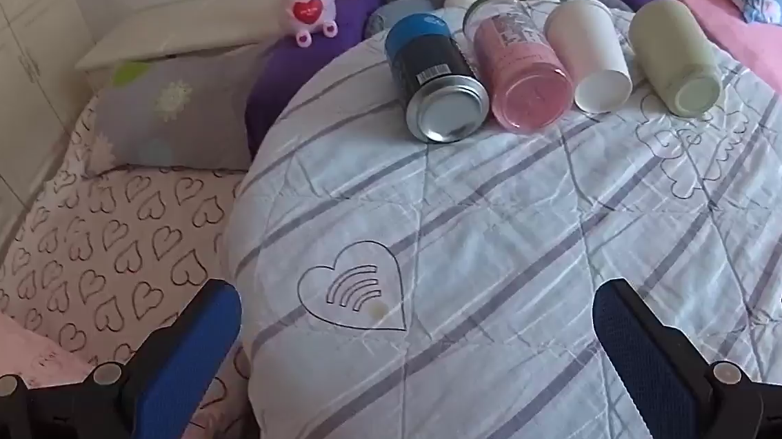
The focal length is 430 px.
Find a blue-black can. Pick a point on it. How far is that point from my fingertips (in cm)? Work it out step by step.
Where the fingertips would meet: pixel (413, 271), depth ≈ 13.1 cm
Blue-black can: pixel (434, 76), depth ≈ 30.2 cm
Forward = object depth - fingertip depth = 30.2 - 13.1 = 17.1 cm
Right of the fingertips ≈ 1.5 cm
Down from the fingertips ≈ -9.5 cm
Straight-line distance = sqrt(forward^2 + right^2 + down^2) = sqrt(17.1^2 + 1.5^2 + (-9.5)^2) = 19.6 cm
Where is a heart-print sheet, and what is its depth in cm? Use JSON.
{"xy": [100, 245], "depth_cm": 82.0}
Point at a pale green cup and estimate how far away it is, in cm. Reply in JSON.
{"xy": [679, 56], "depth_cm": 31.4}
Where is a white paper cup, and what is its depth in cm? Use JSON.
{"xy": [593, 59], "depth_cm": 32.6}
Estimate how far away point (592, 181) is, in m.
0.29
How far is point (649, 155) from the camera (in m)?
0.31
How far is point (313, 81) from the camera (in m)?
0.43
